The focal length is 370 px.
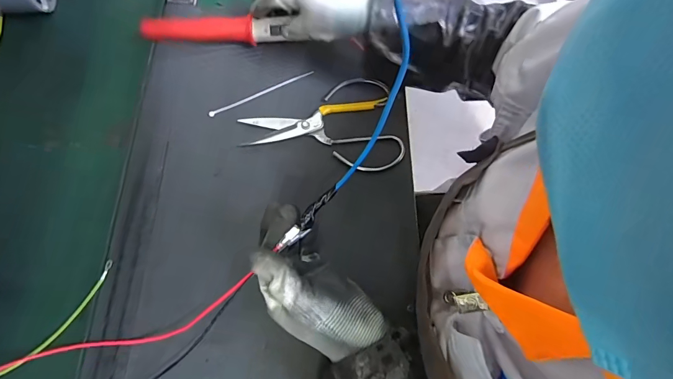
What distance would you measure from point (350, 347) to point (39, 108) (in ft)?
1.58

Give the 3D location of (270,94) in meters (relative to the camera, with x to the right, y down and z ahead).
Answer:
(-0.088, -0.126, 0.484)

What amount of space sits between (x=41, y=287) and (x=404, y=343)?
36.8cm

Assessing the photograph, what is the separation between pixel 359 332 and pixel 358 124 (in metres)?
0.27

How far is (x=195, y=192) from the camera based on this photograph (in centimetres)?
42.7

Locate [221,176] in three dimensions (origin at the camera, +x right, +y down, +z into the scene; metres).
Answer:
(-0.136, -0.015, 0.434)

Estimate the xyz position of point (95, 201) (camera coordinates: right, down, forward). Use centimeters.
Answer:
(-27.6, 1.4, 41.8)

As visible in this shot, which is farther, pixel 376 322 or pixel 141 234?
pixel 141 234

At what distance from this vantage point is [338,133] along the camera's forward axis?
0.47m

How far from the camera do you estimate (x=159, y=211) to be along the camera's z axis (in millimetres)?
419

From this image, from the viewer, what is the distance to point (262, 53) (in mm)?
505

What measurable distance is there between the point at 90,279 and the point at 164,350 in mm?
116

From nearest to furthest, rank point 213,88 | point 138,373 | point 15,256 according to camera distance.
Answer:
point 138,373
point 15,256
point 213,88

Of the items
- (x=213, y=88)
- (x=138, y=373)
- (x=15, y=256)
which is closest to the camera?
(x=138, y=373)

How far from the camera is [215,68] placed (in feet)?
1.63

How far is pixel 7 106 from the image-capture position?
469 mm

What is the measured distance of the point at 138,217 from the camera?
16.31 inches

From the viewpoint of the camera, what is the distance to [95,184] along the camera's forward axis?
16.79 inches

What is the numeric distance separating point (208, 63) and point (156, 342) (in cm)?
35.0

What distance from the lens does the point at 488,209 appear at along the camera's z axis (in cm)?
26.4

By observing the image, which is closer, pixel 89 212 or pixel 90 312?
pixel 90 312

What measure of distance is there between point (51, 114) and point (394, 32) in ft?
1.42

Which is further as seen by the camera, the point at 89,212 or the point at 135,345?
the point at 89,212
